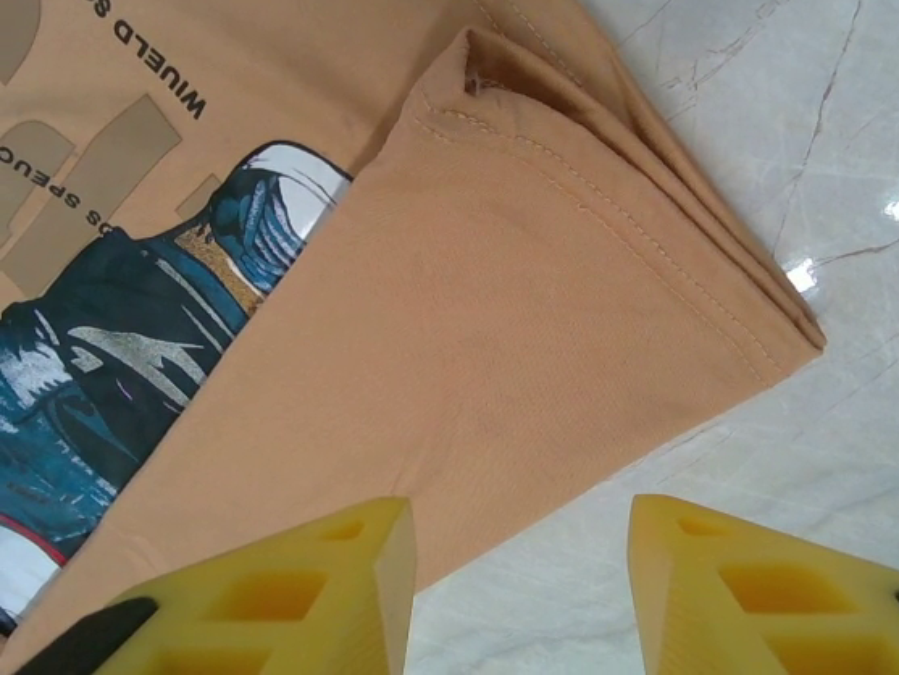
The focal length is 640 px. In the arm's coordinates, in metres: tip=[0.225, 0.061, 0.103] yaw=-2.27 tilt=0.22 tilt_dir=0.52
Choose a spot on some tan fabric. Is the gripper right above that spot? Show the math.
Tan fabric: at (528, 296)
Spot straight below the gripper: (585, 288)
Offset right in the image ≈ -0.016 m
Offset up in the image ≈ -0.004 m
Image right, in the arm's axes = (cos(yaw), sin(yaw)) = (cos(-2.27), sin(-2.27)) = (-0.644, -0.765)
Image up, in the arm's axes = (-sin(yaw), cos(yaw)) = (0.765, -0.644)
Move = offset right × image right + offset up × image up = -0.016 × (-0.644, -0.765) + (-0.004) × (0.765, -0.644) = (0.007, 0.015) m
Target = tip + move = (0.225, 0.061) + (0.007, 0.015) = (0.232, 0.076) m
Length of the move = √(0.007² + 0.015²) = 0.017 m
Lined up (within 0.02 m)? 0.017 < 0.02, so yes
